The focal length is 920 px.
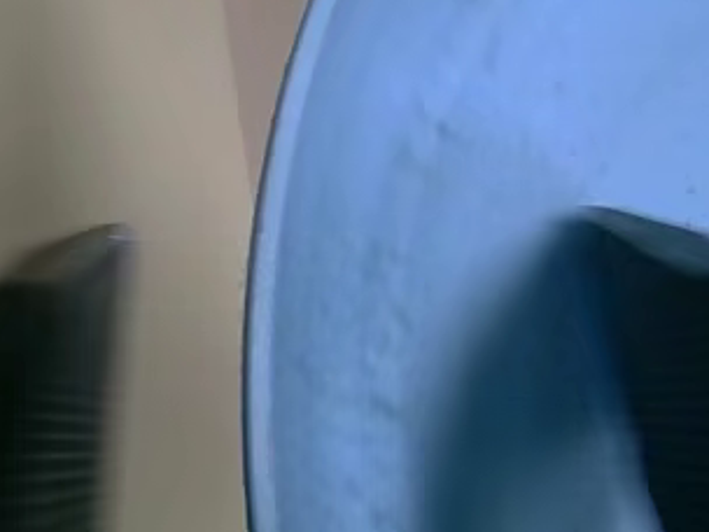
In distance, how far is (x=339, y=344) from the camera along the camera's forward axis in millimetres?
87

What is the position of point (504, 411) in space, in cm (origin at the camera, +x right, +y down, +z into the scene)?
(1.6, 1.5, 10.2)

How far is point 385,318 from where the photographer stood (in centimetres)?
9.2

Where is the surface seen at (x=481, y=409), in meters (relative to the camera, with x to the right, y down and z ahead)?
(0.013, 0.015, 0.100)

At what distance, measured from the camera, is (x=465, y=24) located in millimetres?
100

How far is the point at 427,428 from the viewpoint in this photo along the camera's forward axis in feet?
0.314

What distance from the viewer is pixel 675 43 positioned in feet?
0.388

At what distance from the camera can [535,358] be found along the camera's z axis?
0.105 metres

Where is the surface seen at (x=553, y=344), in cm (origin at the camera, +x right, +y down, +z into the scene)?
(2.2, 0.9, 10.6)

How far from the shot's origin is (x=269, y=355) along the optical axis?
0.080 m

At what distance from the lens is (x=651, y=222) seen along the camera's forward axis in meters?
0.104

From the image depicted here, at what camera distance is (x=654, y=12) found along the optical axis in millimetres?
117

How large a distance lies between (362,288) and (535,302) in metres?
0.025
